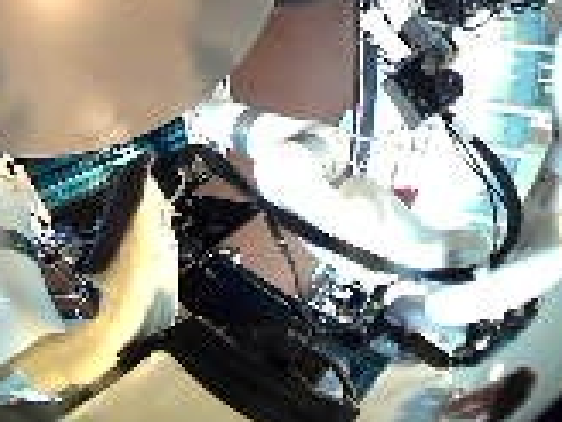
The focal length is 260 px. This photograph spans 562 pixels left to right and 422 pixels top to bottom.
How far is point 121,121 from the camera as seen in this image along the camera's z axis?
33.1 cm

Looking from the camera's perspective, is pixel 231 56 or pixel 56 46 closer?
pixel 56 46

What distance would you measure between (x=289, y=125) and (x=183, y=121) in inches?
9.08

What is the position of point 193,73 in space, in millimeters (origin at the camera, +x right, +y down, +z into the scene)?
(-148, -219, 382)

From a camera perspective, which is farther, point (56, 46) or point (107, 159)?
point (107, 159)

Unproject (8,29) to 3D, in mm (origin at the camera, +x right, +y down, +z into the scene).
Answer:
(-308, -148, 142)

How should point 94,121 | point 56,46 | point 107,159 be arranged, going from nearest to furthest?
point 56,46, point 94,121, point 107,159

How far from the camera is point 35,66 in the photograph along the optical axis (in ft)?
0.639

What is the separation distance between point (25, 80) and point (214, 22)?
0.321 metres

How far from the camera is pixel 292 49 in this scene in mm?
1737

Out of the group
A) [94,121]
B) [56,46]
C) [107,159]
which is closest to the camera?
[56,46]

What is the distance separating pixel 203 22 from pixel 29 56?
0.284 meters

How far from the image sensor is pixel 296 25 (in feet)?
5.359

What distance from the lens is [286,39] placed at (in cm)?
162.1

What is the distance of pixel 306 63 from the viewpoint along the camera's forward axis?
6.465 feet

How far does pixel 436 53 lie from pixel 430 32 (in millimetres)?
22

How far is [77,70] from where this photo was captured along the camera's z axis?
9.31 inches

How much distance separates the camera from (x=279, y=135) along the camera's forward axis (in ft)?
1.416

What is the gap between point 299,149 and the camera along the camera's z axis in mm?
372

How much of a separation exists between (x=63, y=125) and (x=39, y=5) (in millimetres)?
163

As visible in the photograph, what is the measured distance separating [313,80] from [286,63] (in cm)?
50.7

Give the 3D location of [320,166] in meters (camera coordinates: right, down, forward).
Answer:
(0.056, -0.060, 0.383)
